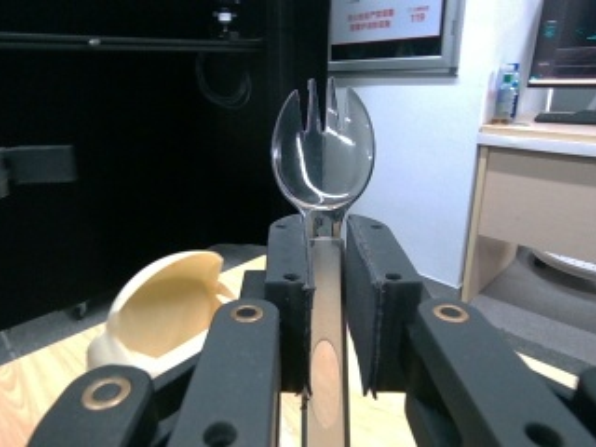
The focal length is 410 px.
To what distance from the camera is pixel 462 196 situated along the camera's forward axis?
1.540 meters

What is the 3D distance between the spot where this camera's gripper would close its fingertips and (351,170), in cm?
4.7

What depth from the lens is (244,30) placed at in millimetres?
1567

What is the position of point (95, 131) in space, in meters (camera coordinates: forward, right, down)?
(1.371, -0.692, -0.316)

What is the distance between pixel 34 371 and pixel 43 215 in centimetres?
101.7

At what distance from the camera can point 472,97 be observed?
1.415 metres

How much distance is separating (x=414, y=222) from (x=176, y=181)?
1.003m

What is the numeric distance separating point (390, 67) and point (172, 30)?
0.822m

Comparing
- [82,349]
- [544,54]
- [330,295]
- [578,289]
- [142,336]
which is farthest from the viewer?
[578,289]

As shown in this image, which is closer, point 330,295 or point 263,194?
point 330,295

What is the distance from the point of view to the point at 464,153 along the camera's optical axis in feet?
4.874

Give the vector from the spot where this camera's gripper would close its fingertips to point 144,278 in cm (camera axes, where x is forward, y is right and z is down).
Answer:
(20.2, -12.7, 3.7)

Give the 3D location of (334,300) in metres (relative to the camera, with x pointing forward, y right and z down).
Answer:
(0.108, 0.010, 0.021)

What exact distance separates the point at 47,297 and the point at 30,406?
1.175m

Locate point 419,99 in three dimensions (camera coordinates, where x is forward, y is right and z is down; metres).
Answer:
(1.550, 0.466, -0.473)

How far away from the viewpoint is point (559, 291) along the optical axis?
1732 mm

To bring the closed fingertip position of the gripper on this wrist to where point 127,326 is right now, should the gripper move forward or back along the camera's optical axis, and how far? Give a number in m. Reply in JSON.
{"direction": "forward", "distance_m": 0.191}

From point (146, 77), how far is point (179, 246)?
690mm

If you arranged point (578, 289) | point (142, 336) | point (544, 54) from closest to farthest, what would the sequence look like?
point (142, 336) → point (544, 54) → point (578, 289)

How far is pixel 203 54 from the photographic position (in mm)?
1551

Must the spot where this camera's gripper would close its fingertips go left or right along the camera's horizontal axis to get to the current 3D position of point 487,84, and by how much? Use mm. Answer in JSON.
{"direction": "right", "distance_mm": 632}

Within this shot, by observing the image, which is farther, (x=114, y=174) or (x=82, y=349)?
(x=114, y=174)

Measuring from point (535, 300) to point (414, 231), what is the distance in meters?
0.560

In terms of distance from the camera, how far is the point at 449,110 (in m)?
1.482

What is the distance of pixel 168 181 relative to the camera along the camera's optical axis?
160.8cm

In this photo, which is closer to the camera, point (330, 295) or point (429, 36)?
point (330, 295)

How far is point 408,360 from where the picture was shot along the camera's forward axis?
78 mm
